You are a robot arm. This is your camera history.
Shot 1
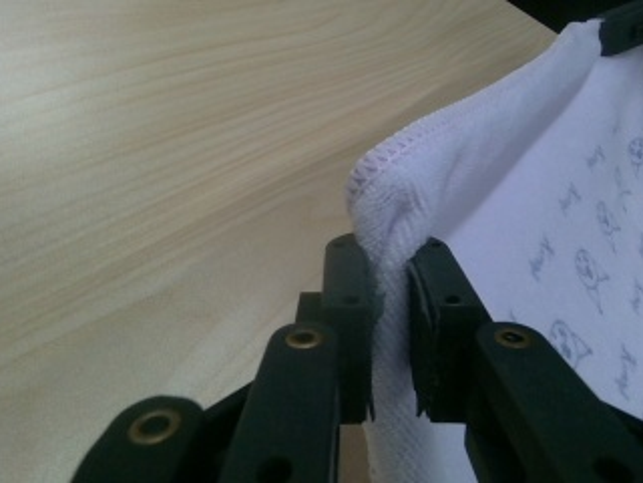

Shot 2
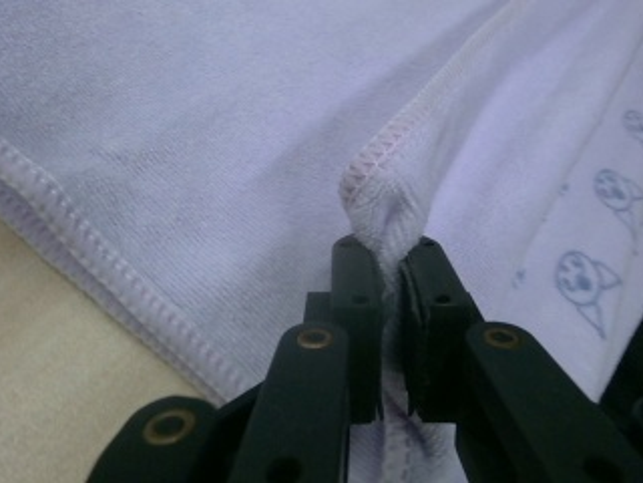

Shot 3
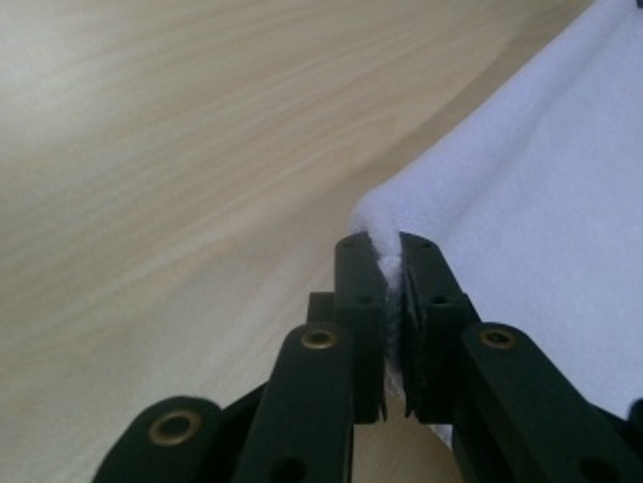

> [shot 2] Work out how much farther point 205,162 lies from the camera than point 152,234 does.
21 millimeters
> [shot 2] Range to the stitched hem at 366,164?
104 millimeters
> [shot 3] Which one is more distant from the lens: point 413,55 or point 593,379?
Point 413,55
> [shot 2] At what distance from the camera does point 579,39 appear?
223 millimeters
